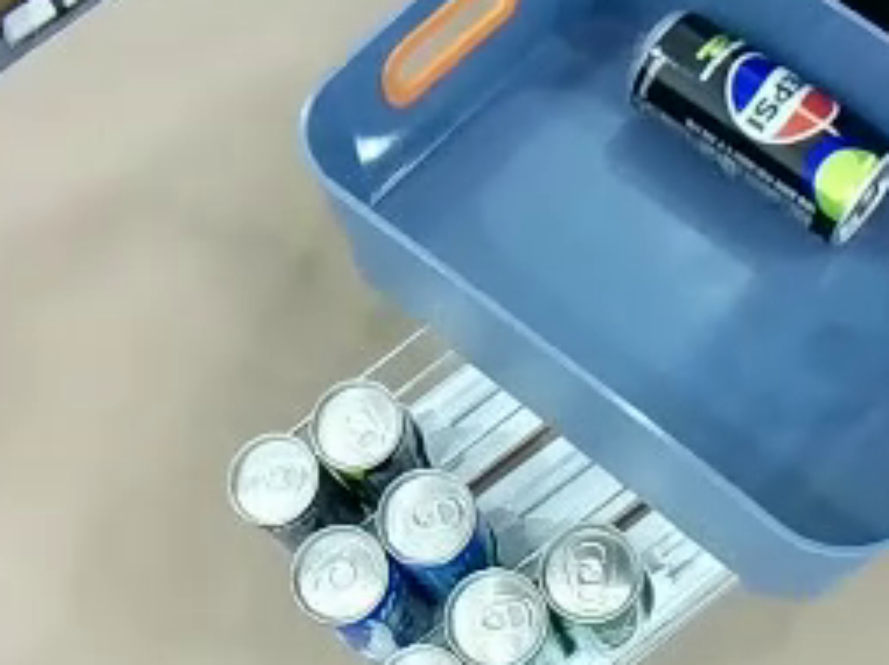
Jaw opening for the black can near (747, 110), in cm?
5.3 cm
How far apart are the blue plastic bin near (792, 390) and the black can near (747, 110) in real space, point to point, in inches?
4.8 in
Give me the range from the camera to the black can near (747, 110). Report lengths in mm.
527 mm
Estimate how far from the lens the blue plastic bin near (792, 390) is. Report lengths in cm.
53.3 cm
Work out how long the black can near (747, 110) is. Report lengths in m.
0.123 m
